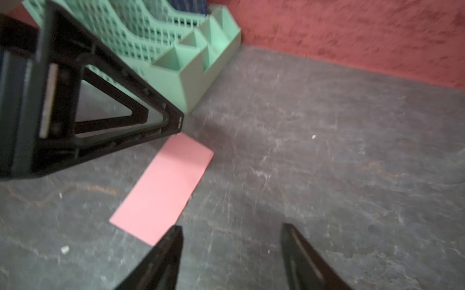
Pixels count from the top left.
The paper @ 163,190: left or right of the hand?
left
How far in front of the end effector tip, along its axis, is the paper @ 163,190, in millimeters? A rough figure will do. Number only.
127
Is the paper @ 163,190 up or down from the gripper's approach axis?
down
